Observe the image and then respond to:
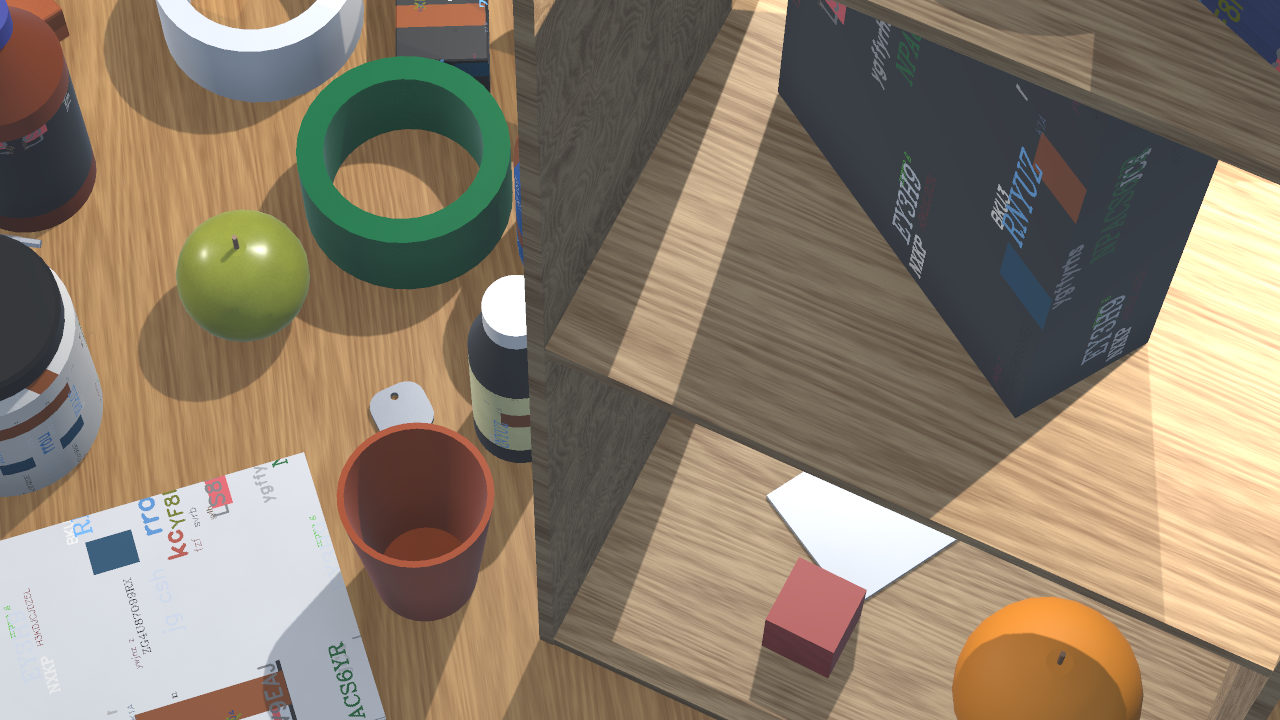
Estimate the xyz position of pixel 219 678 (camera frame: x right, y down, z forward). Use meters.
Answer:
(-0.188, 0.142, 1.338)

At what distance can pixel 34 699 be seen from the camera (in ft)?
4.371

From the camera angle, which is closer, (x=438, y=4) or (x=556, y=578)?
(x=556, y=578)

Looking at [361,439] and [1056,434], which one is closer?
[1056,434]

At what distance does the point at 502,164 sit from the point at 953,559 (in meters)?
0.282

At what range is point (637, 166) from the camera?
110.5 cm

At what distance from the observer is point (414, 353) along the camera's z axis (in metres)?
1.427

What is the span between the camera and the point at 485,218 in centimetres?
141.6

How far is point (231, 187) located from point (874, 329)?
47.7cm

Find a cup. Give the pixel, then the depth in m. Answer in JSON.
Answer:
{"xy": [418, 516], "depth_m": 1.375}

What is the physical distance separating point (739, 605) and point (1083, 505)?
0.332m

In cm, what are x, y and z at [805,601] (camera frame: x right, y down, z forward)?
(7.4, 10.8, 133.3)

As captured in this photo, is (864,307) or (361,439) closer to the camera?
(864,307)

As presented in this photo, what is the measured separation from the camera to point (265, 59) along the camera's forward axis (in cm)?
145.0

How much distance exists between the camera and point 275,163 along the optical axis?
1.471 metres

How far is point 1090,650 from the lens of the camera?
4.205 feet

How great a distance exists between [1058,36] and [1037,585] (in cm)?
61.9

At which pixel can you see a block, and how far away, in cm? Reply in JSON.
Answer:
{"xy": [813, 617], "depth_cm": 132.9}

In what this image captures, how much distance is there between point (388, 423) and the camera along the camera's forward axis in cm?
140.8
